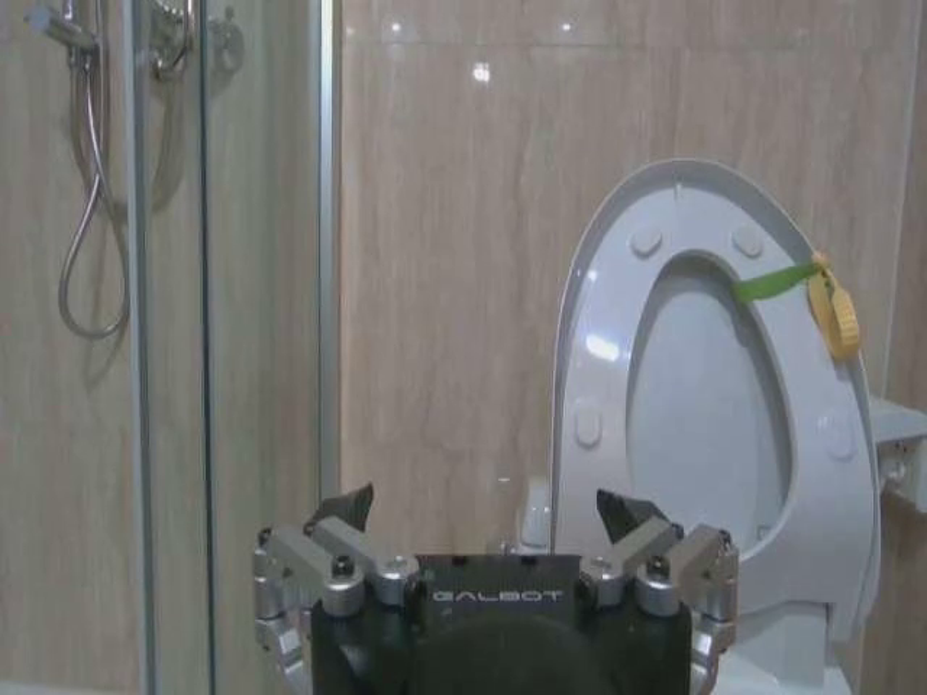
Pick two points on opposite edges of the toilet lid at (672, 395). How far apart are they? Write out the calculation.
Physical size ≈ 37.3 cm
Endpoints: (556, 391), (867, 403)
Size in pixels = √((867 − 556)² + (403 − 391)²) = 311 px
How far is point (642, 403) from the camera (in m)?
0.651
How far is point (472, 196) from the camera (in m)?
0.919
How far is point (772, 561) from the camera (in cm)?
55.1
